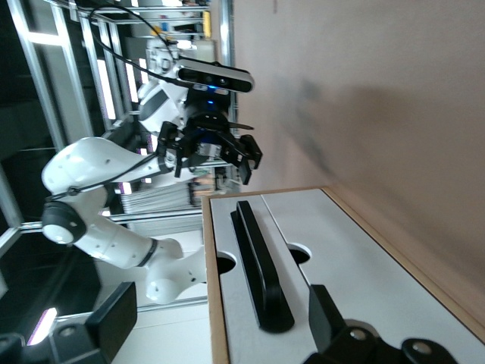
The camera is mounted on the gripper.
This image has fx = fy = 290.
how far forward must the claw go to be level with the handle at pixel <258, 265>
about 3.4 in
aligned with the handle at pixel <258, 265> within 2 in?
yes
